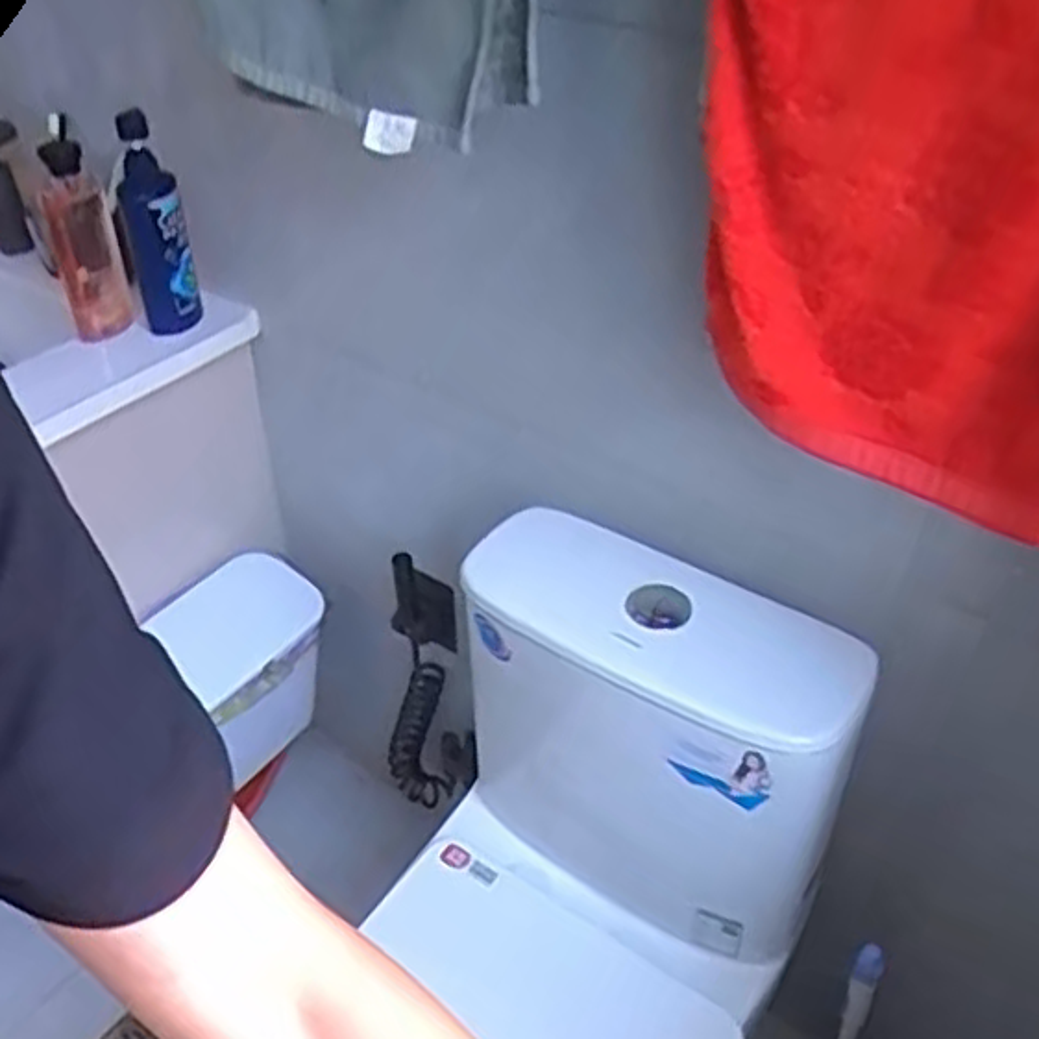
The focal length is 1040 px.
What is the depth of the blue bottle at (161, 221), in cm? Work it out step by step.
Edge pixels: (122, 111), (183, 331)
Physical span ≈ 24.8 cm
Span in pixels = sqrt((183 - 122)^2 + (331 - 111)^2) = 228 px
Distance = focal length * physical span / span in pixels = 1040 * 24.8 / 228 = 113.1 cm
